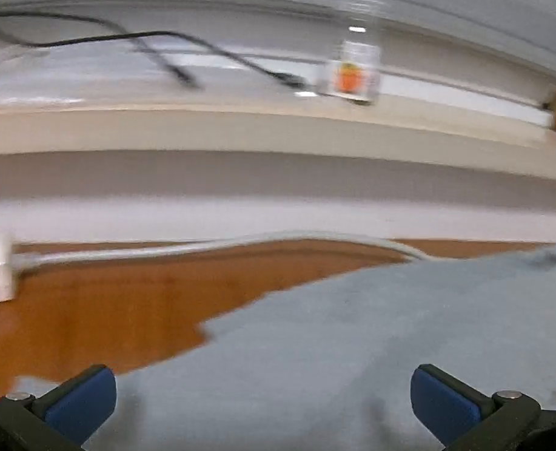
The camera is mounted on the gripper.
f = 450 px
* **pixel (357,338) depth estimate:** 24 cm
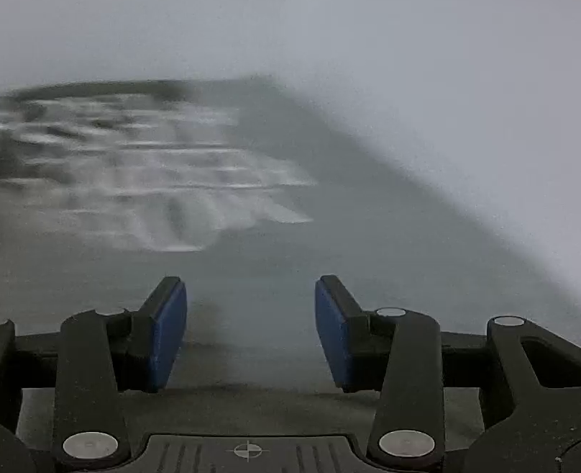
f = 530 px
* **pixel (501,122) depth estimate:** 26 cm
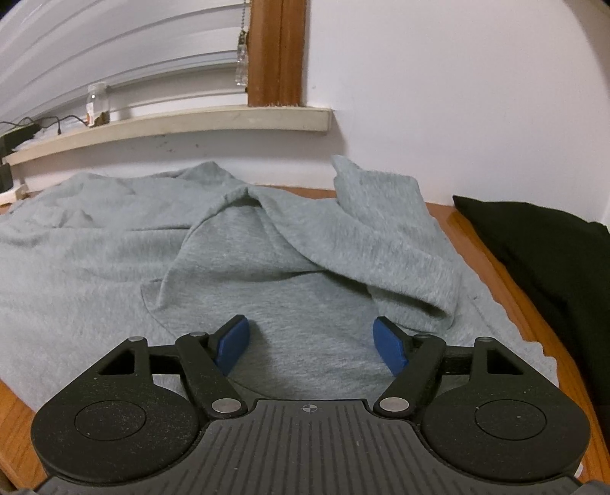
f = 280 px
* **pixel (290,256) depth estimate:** 20 cm
